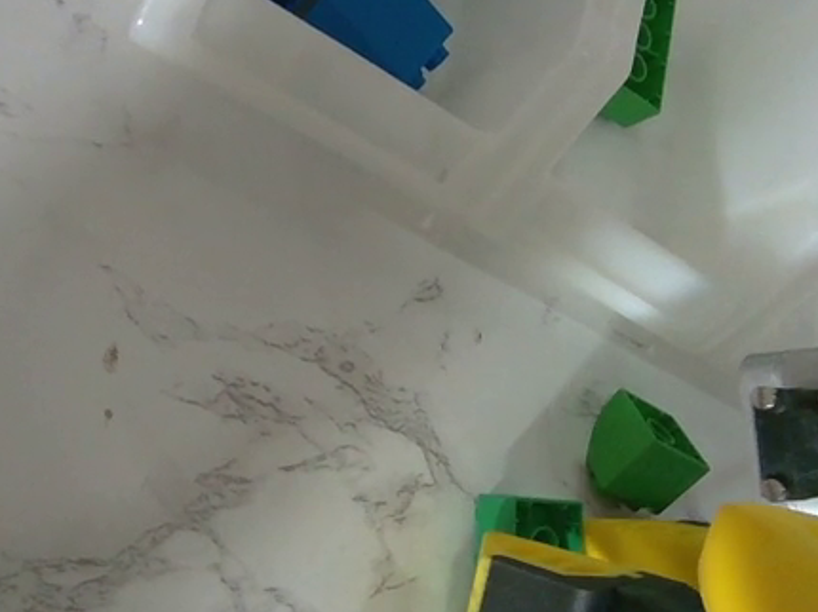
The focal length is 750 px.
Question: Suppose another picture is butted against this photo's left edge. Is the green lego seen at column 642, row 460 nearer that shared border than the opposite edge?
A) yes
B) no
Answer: B

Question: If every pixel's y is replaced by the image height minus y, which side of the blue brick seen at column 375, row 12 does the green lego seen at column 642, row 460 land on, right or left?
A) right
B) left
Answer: A

